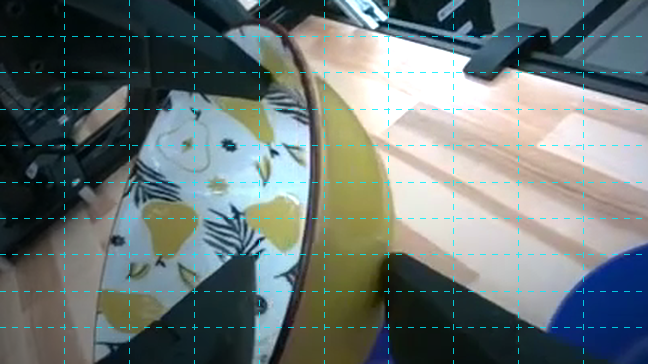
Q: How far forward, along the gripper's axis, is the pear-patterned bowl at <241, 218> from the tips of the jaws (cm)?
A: 7.1 cm.
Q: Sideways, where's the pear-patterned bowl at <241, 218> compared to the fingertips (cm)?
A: 2.3 cm left.
